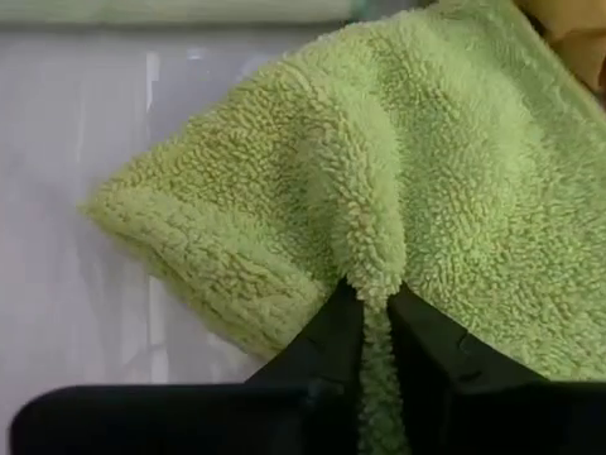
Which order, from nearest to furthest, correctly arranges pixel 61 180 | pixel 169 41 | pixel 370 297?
pixel 370 297 → pixel 61 180 → pixel 169 41

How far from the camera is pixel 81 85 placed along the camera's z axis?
128 mm

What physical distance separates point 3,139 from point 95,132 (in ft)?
0.08

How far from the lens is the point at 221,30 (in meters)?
0.14

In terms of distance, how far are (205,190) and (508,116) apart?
9.1cm

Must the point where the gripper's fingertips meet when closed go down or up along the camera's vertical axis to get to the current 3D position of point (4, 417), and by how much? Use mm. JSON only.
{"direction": "down", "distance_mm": 22}

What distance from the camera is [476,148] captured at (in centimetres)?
11.1

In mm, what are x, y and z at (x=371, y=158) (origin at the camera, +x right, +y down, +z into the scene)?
(18, -18, 105)

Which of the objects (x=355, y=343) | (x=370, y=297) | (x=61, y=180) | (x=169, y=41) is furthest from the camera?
(x=169, y=41)

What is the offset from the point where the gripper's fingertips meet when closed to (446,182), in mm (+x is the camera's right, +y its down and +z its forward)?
(19, -31, 0)

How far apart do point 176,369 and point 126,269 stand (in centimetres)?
2.8

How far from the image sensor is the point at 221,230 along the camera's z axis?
4.21 inches

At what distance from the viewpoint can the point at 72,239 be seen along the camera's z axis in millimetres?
109

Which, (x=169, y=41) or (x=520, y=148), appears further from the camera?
(x=169, y=41)

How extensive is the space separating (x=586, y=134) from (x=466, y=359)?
92 mm

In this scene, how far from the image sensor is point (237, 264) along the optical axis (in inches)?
4.02

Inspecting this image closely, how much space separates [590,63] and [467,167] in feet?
0.23

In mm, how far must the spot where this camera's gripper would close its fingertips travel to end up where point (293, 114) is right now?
54

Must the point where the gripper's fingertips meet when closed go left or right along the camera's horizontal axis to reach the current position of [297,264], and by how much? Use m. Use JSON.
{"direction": "left", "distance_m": 0.021}

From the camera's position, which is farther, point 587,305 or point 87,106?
point 87,106

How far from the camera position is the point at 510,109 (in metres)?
0.12

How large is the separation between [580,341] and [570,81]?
3.16 inches

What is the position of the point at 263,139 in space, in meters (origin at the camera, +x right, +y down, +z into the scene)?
(-0.011, -0.024, 0.113)

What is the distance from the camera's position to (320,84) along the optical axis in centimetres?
11.3

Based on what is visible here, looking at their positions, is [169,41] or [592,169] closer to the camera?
[592,169]

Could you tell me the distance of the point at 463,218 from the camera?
10.5cm

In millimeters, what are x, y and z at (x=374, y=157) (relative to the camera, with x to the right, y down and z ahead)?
(19, -18, 106)
